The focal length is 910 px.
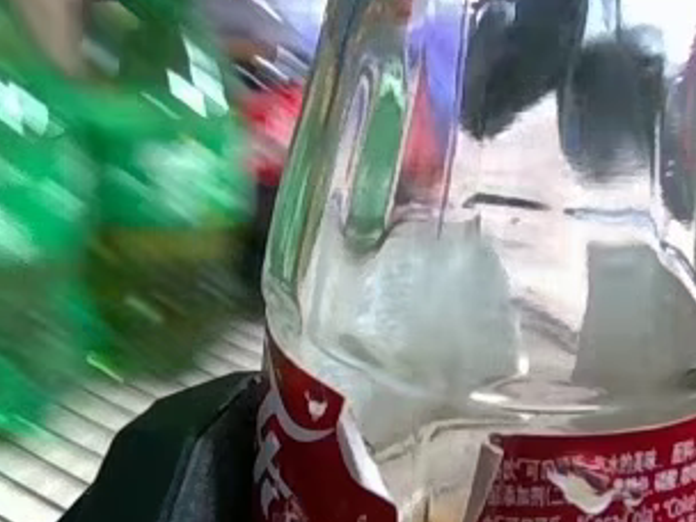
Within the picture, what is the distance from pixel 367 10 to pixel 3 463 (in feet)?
0.827

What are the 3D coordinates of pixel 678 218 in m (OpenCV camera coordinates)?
(0.027, -0.003, 0.072)

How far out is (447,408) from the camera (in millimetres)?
71

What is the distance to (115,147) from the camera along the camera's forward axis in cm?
30.5

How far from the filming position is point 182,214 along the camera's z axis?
0.315 metres

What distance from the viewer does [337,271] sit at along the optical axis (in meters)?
0.077

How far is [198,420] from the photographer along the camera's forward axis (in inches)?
3.28

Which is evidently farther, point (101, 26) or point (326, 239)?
point (101, 26)

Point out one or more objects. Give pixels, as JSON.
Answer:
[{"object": "bottle", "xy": [516, 356]}]

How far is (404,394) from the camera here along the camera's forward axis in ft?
0.237

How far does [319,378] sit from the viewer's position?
2.99 inches

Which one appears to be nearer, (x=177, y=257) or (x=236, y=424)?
(x=236, y=424)

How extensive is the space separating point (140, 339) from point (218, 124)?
0.272 feet

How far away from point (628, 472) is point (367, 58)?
41mm

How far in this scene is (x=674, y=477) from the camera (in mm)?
69

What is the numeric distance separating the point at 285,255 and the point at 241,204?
0.835ft

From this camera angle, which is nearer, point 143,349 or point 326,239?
point 326,239

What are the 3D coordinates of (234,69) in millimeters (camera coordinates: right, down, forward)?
(-40, -67, 331)
